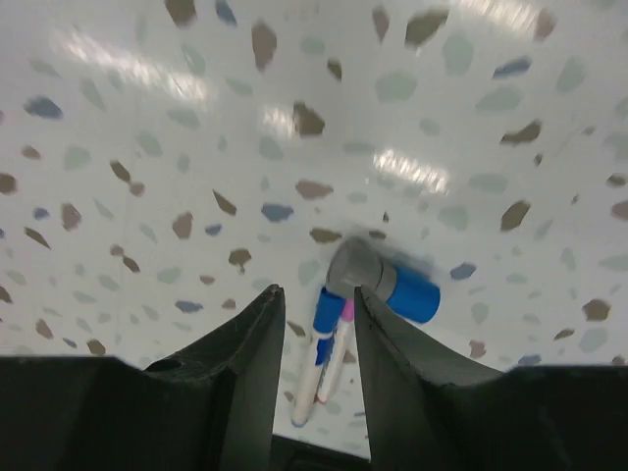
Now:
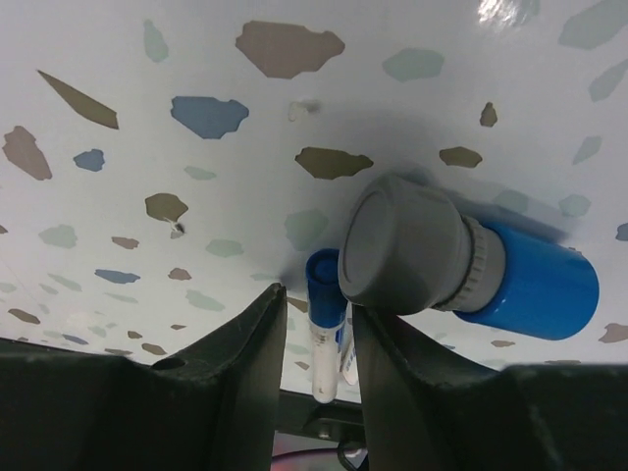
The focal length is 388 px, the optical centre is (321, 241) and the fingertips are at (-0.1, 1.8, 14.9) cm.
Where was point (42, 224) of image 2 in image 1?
[164, 266]
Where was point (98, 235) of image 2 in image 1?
[193, 275]
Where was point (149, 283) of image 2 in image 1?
[206, 311]
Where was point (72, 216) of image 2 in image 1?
[184, 261]
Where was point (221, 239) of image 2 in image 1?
[262, 278]
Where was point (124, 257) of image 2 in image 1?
[200, 291]
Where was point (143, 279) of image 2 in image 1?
[204, 308]
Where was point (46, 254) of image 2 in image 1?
[151, 289]
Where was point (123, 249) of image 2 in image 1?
[202, 285]
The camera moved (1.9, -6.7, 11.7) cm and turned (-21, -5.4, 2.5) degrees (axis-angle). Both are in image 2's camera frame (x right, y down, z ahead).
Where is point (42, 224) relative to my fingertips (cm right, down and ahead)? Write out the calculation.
In image 1: (164, 266)
Lens distortion: small
With the camera's turn undone = (164, 266) rotated by (21, 5.4, -2.5) degrees = (198, 128)
Parallax in x = 198 − 42 = 156 px
Pixels from centre = 198 − 321 = -123 px
Depth = (focal length × move right − pixels from centre × move ahead) ÷ parallax = (388 × 1.9 − (-123) × 11.7) ÷ 156 = (737.2 − (-1439.1)) ÷ 156 = 2176.3 ÷ 156 = 14.0 cm
Right of the camera = (x − centre x) × depth ÷ focal length = (42 − 321) × 14.0 ÷ 388 = -10.1 cm
Down from the camera = (y − centre y) × depth ÷ focal length = (224 − 241) × 14.0 ÷ 388 = -0.6 cm
Offset = (right, down, depth) − fingertips = (-10.1, -0.6, 14.0) − (-0.1, 1.8, 14.9) = (-10.0, -2.4, -0.9) cm
Is that point where the fingertips would close? no
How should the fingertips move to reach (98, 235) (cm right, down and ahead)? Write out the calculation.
In image 1: (193, 275)
Lens distortion: small
With the camera's turn undone = (193, 275) rotated by (21, 5.4, -2.5) degrees = (228, 136)
Parallax in x = 228 − 98 = 130 px
Pixels from centre = 228 − 321 = -93 px
Depth = (focal length × move right − pixels from centre × move ahead) ÷ parallax = (388 × 1.9 − (-93) × 11.7) ÷ 130 = (737.2 − (-1088.1)) ÷ 130 = 1825.3 ÷ 130 = 14.0 cm
Right of the camera = (x − centre x) × depth ÷ focal length = (98 − 321) × 14.0 ÷ 388 = -8.0 cm
Down from the camera = (y − centre y) × depth ÷ focal length = (235 − 241) × 14.0 ÷ 388 = -0.2 cm
Offset = (right, down, depth) − fingertips = (-8.0, -0.2, 14.0) − (-0.1, 1.8, 14.9) = (-7.9, -2.0, -0.9) cm
Is that point where the fingertips would close? no
